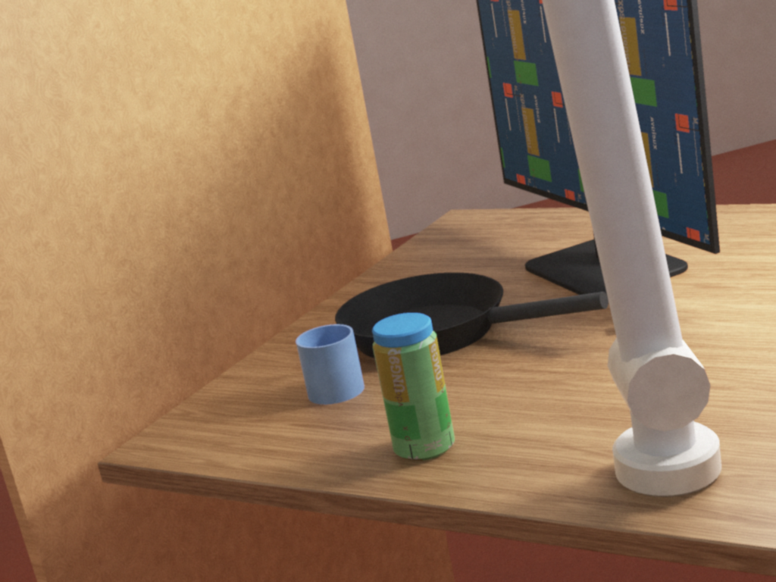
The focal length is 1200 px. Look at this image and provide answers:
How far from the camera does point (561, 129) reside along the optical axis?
1.79m

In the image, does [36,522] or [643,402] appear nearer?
[643,402]

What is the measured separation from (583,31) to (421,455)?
1.691 feet

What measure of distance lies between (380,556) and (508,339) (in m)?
0.89

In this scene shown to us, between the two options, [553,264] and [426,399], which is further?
[553,264]

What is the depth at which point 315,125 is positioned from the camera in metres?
2.14

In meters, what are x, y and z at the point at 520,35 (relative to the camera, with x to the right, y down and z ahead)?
(0.202, -0.389, 1.819)

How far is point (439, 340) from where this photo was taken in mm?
1580

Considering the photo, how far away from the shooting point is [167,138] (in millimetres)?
1804

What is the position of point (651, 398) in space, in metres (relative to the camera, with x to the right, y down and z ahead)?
(0.250, 0.102, 1.137)

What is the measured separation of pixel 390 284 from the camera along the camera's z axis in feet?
5.85

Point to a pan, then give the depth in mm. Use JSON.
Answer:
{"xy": [451, 308], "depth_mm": 1753}

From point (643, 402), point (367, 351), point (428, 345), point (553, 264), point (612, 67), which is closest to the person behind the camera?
point (612, 67)

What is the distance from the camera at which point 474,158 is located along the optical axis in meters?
5.31

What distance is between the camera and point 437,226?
2.17 metres

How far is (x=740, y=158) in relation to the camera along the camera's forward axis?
5.53 m

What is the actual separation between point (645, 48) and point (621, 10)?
0.07 meters

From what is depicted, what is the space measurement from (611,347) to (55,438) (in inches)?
31.77

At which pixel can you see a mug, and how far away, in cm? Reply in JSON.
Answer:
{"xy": [330, 364], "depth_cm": 150.0}
